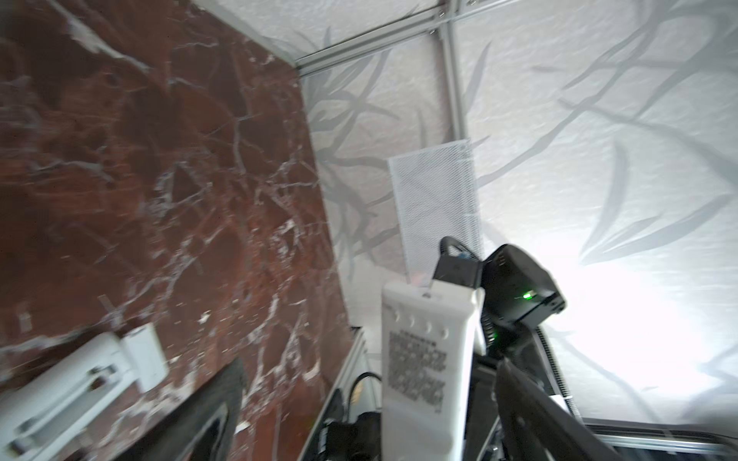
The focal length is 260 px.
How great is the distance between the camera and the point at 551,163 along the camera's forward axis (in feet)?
1.980

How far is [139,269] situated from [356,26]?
610 millimetres

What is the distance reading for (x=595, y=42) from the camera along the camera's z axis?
0.537m

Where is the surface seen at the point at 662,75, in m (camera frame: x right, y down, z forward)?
(0.594, -0.290, 0.520)

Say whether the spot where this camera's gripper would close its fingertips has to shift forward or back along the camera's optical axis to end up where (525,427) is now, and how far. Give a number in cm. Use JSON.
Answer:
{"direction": "back", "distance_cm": 1.7}

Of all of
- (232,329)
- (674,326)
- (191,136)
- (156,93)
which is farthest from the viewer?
(674,326)

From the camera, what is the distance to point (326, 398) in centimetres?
57.5

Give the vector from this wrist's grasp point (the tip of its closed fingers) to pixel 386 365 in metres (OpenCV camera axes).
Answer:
(0.012, 0.025, 0.061)

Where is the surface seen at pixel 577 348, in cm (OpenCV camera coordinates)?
(54.5, 28.8, 67.2)

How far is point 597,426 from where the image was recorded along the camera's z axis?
2.258 ft

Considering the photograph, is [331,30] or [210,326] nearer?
[210,326]

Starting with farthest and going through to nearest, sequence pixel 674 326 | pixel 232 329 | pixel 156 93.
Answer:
pixel 674 326
pixel 232 329
pixel 156 93

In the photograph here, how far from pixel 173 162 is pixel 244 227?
0.127m

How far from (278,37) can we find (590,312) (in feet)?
3.142

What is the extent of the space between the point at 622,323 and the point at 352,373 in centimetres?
68.7

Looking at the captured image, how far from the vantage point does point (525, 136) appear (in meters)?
0.605

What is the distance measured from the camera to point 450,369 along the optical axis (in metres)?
0.133

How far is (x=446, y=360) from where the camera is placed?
133 millimetres

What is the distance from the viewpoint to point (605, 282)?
0.623 meters

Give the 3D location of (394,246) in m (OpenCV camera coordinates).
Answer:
(0.077, 0.045, 0.749)

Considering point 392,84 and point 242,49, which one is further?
point 392,84

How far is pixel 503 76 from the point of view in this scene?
0.591 meters

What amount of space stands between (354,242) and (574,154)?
1.893ft

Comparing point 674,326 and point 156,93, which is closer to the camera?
point 156,93

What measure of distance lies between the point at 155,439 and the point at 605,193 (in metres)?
0.800

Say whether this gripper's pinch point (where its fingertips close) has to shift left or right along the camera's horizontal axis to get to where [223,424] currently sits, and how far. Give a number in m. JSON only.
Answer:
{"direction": "left", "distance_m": 0.046}

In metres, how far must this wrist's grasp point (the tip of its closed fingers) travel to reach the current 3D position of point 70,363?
0.260
